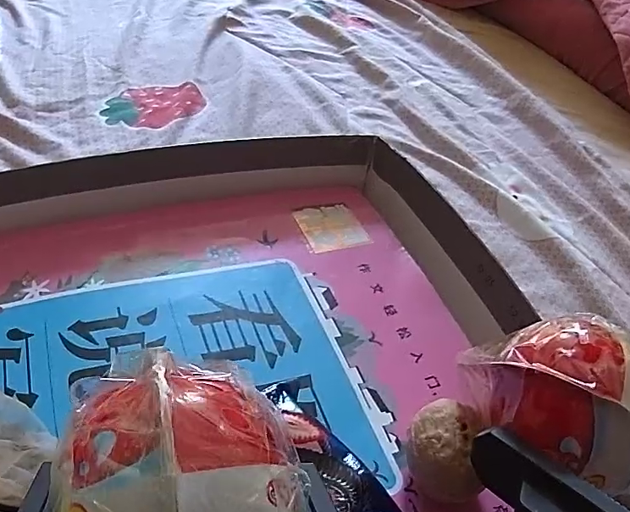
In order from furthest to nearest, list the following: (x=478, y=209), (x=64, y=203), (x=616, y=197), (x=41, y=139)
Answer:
(x=616, y=197), (x=478, y=209), (x=41, y=139), (x=64, y=203)

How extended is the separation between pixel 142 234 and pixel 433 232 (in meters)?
0.138

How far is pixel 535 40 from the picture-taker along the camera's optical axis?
2.251ft

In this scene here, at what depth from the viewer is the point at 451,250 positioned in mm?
242

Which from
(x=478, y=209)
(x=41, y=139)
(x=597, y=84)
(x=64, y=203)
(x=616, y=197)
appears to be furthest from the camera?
(x=597, y=84)

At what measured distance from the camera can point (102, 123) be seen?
30.0 centimetres

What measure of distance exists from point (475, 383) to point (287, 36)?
1.261ft

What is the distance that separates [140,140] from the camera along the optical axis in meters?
0.294

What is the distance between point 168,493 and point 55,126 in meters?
0.284

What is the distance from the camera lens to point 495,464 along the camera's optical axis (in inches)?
5.06

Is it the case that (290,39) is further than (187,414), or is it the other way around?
(290,39)

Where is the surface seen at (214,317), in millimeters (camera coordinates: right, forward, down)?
(-39, 202, 24)

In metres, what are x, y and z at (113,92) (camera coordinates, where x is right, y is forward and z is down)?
(-0.131, 0.328, -0.116)

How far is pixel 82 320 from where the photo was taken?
18.7cm

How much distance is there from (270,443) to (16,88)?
0.330m

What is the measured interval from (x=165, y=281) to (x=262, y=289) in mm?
41

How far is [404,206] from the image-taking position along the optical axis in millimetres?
268

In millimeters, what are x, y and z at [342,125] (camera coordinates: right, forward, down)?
(21, 343, -87)

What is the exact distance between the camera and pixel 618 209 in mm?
346

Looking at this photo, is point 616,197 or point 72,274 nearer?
point 72,274

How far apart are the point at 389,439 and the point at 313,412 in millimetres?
29

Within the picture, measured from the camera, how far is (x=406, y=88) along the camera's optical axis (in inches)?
16.21

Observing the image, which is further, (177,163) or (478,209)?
(478,209)
